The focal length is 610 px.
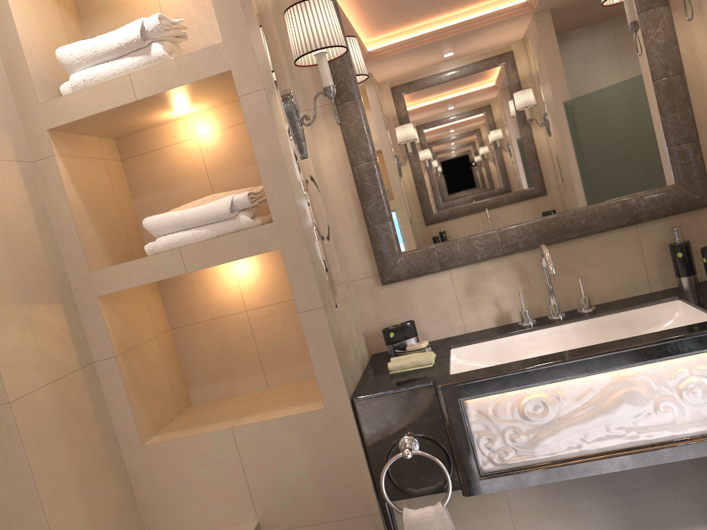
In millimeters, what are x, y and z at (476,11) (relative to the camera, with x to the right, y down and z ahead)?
(411, -850, 2051)

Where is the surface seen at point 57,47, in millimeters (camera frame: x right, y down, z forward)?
(-966, -709, 1999)

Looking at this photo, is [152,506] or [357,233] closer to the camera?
[152,506]

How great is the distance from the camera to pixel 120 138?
86.7 inches

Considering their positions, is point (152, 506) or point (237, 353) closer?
point (152, 506)

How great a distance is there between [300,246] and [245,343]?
622 millimetres

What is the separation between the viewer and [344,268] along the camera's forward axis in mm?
2180

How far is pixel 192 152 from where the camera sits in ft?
7.10

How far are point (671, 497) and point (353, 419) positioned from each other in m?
1.17

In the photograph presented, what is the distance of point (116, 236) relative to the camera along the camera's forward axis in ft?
6.77

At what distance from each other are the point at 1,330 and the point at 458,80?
158 centimetres

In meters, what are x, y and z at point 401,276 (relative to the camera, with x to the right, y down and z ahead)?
(0.17, 0.04, 2.19)

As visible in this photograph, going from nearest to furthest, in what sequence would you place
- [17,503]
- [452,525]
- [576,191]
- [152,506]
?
[17,503]
[452,525]
[152,506]
[576,191]

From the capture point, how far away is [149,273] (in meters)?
1.84

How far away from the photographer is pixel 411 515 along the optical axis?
5.66 feet

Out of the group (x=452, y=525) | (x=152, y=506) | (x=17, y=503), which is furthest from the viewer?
(x=152, y=506)

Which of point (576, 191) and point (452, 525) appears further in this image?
point (576, 191)

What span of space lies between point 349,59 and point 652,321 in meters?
1.34

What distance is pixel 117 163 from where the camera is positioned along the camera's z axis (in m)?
2.18

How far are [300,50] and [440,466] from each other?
1.28 m

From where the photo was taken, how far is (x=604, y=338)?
6.53 ft

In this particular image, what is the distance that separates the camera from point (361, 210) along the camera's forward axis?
7.27 feet

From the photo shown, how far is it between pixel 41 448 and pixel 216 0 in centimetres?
130
